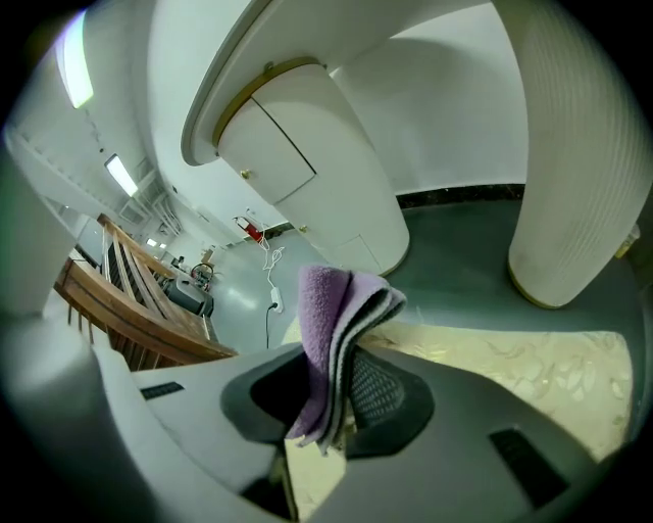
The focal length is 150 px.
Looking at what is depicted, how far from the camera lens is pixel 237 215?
6.257 feet

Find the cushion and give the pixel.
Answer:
(530, 367)

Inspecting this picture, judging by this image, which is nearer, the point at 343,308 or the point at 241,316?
the point at 343,308

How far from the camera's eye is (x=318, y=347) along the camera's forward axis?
8.1 centimetres

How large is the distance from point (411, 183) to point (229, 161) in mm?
757

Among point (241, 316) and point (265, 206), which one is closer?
point (241, 316)

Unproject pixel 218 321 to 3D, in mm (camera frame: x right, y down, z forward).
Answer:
(-1257, 637, 1495)

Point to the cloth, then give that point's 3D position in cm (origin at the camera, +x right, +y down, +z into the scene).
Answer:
(332, 328), at (0.2, 3.5, 8.3)

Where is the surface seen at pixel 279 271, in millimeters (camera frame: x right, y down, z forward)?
(-418, 47, 1265)

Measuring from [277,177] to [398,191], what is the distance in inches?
25.67

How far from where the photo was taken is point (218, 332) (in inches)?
53.34

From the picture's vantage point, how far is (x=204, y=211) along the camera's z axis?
2437 millimetres

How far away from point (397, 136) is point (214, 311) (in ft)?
8.190

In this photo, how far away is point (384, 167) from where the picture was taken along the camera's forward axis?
25.43 inches

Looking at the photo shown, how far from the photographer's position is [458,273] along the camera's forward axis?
0.461 m

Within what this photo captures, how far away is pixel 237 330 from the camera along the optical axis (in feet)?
3.776

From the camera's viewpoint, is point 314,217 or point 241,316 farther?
point 241,316

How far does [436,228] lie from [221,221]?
3.069m

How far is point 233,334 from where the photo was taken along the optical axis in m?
1.157
